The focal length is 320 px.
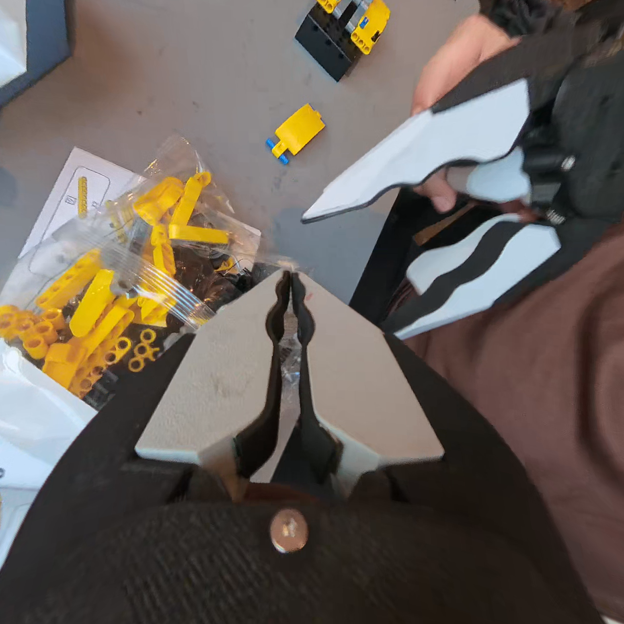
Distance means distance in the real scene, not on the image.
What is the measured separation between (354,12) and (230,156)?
0.664ft

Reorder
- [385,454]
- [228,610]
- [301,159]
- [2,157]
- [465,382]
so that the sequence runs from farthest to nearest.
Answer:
[465,382]
[301,159]
[2,157]
[385,454]
[228,610]

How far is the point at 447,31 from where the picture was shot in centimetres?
46.8

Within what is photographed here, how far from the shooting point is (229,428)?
0.07 metres

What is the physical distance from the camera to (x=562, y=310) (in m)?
0.31

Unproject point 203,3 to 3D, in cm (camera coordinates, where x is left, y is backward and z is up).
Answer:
(8.8, -25.0, 25.0)

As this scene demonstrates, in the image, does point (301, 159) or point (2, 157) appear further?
point (301, 159)

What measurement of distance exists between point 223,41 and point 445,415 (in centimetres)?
32.2

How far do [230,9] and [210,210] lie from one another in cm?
19.4

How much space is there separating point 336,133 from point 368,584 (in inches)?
13.40

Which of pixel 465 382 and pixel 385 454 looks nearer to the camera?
pixel 385 454

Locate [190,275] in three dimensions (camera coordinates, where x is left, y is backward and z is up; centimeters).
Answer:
(6.9, -18.0, 2.1)

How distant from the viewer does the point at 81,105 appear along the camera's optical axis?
19.0 centimetres

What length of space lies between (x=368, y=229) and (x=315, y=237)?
0.219 feet

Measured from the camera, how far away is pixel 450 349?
355 millimetres

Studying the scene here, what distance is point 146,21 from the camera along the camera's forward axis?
0.726 ft

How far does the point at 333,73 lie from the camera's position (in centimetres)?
31.6

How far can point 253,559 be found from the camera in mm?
47

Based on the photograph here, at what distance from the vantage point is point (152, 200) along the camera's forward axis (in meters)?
0.17

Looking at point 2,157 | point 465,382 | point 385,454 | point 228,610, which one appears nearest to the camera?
point 228,610

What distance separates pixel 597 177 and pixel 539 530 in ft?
0.53

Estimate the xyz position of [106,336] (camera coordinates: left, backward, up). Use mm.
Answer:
(99, -150, -12)

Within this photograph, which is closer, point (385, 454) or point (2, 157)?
point (385, 454)
